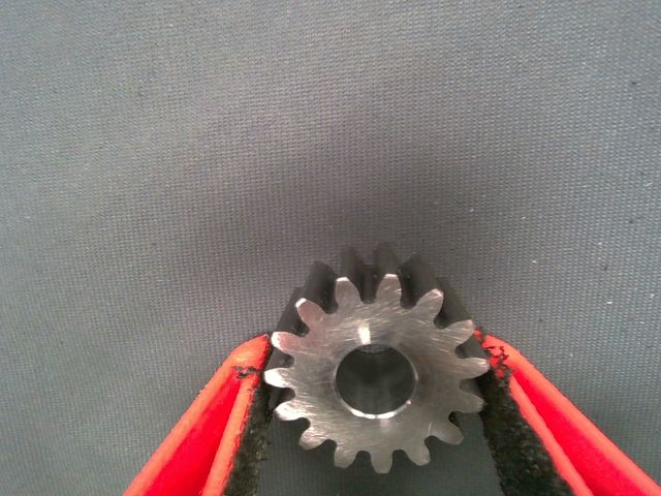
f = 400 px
Seen from the camera, the spot at pixel (258, 448) lies at a depth of 3.1 in.
From the spot at pixel (624, 272) to the spot at pixel (344, 143) it is 2.6 in.
In this image, the depth of the spot at pixel (624, 272) is roughly 3.3 in.
The real-world distance between the spot at pixel (142, 131) and the spot at pixel (162, 45) is approximately 0.7 in.
The distance from the spot at pixel (3, 336) to the spot at pixel (258, 448) is 2.7 in.
From the look of it, the spot at pixel (274, 279) is 3.5 in from the camera.
